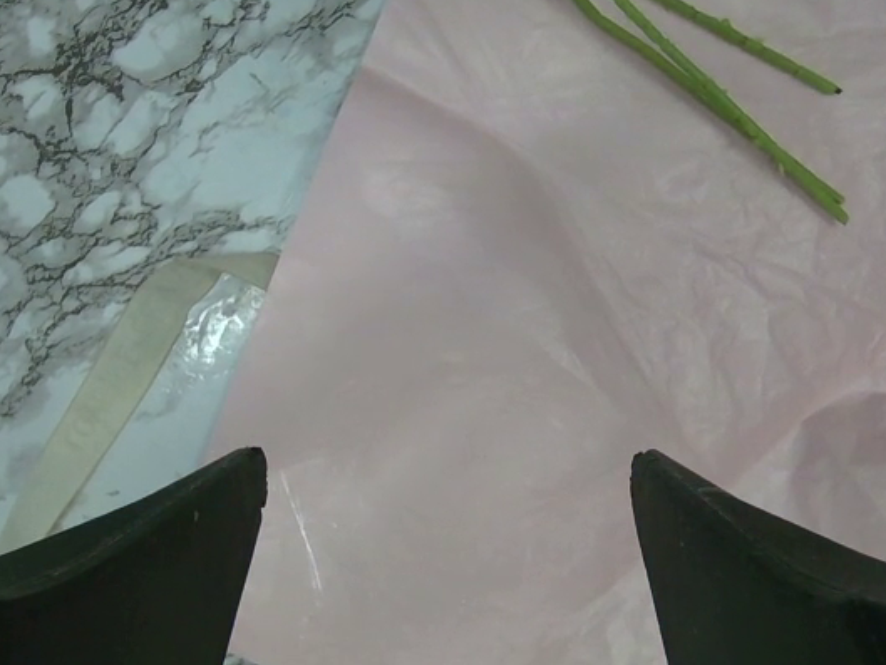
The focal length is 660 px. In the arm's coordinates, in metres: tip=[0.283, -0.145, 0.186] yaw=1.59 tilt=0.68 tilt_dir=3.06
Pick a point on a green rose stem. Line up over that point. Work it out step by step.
Green rose stem: pixel (716, 25)
Spot straight below the gripper: (431, 351)
Gap right in the picture ≈ 0.128 m
Gap up in the picture ≈ 0.145 m
Picture right, in the arm's axes = (cos(yaw), sin(yaw)) = (cos(1.59), sin(1.59)) = (-0.019, 1.000)
Picture up, in the arm's axes = (-sin(yaw), cos(yaw)) = (-1.000, -0.019)
Move = gap right · picture right + gap up · picture up = 0.128 · (-0.019, 1.000) + 0.145 · (-1.000, -0.019) = (-0.147, 0.125) m
New position = tip + move = (0.283, -0.145) + (-0.147, 0.125) = (0.136, -0.020) m
Distance to move = √((-0.147)² + 0.125²) = 0.193 m
Lined up to begin with (within 0.02 m)? 0.193 ≥ 0.02, so no
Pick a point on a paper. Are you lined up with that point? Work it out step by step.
Paper: pixel (545, 277)
Spot straight below the gripper: (431, 351)
Gap right in the picture ≈ 0.054 m
Gap up in the picture ≈ 0.035 m
Picture right, in the arm's axes = (cos(yaw), sin(yaw)) = (cos(1.59), sin(1.59)) = (-0.019, 1.000)
Picture up, in the arm's axes = (-sin(yaw), cos(yaw)) = (-1.000, -0.019)
Move = gap right · picture right + gap up · picture up = 0.054 · (-0.019, 1.000) + 0.035 · (-1.000, -0.019) = (-0.036, 0.053) m
New position = tip + move = (0.283, -0.145) + (-0.036, 0.053) = (0.247, -0.092) m
Distance to move = √((-0.036)² + 0.053²) = 0.064 m
Lined up (within 0.02 m)? 0.064 ≥ 0.02, so no
